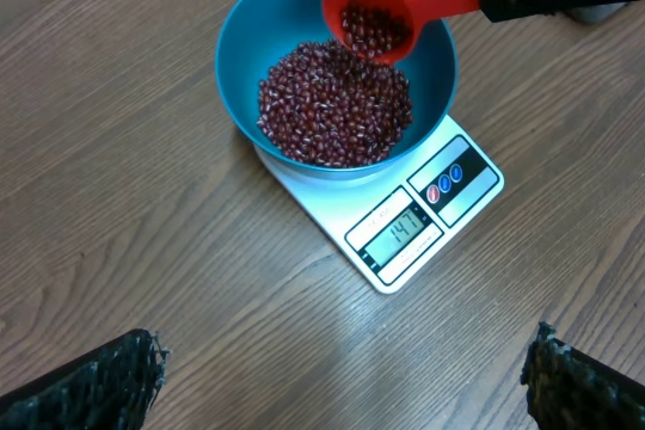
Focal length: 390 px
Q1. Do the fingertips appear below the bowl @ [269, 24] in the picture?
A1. Yes

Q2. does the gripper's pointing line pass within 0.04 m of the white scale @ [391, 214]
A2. No

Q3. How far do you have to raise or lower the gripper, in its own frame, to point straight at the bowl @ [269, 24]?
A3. 0.074 m up

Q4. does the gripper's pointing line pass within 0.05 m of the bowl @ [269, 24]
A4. No

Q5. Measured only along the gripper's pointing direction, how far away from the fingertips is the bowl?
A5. 0.268 m

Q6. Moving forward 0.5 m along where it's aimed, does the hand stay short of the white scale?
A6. No

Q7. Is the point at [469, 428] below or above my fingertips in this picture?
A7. Below

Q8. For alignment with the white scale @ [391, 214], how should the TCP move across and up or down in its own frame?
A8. 0.037 m to the right, then 0.069 m down

